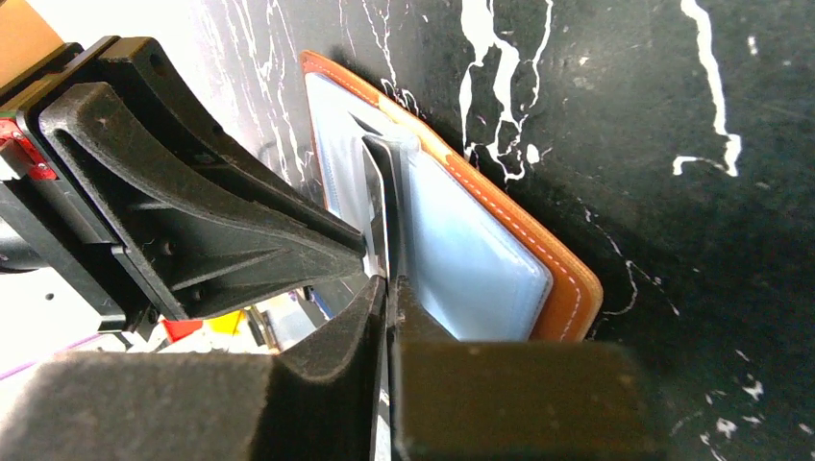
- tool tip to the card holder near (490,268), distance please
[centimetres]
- About 4.5cm
